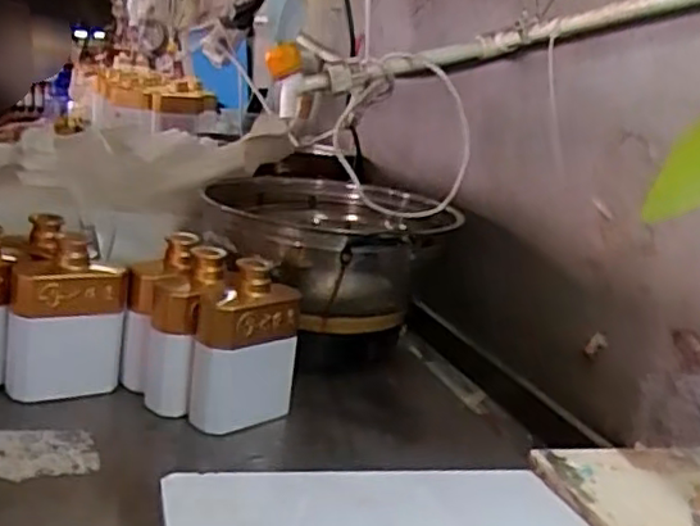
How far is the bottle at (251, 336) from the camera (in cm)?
79.1
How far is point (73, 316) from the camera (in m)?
0.79
